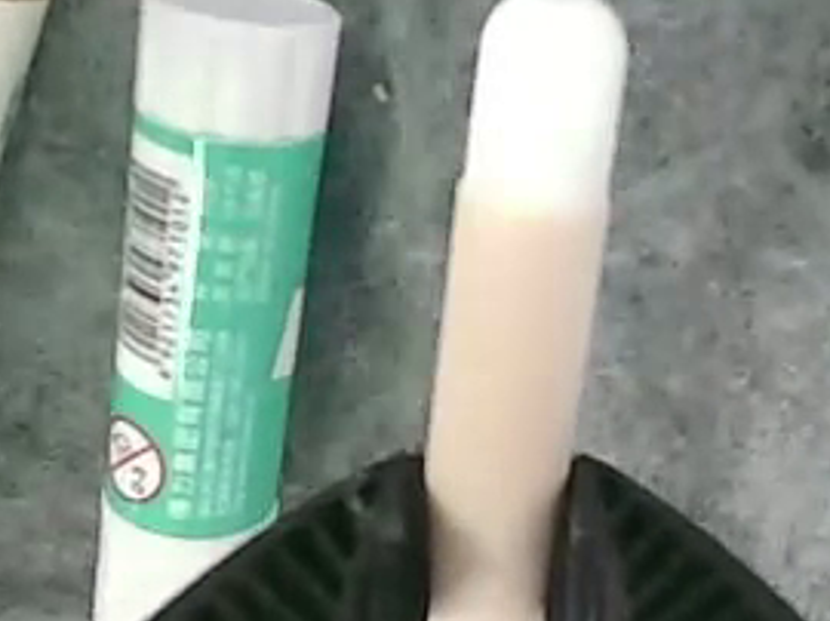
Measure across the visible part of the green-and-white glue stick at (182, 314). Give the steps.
Actual size ≈ 1.9 cm
Opposite edges: (118, 310), (299, 324)
Size in the image = √((299 - 118)² + (324 - 310)²) = 182 px
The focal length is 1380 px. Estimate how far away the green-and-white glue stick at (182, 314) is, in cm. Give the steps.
Distance from the camera = focal length · actual size / size in the image = 1380 · 1.9 / 182 = 14.4 cm
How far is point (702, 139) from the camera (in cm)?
15.6
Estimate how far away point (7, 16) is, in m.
0.146
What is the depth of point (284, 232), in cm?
14.6
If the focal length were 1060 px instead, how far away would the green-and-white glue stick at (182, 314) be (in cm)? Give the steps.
Distance from the camera = focal length · actual size / size in the image = 1060 · 1.9 / 182 = 11.1 cm
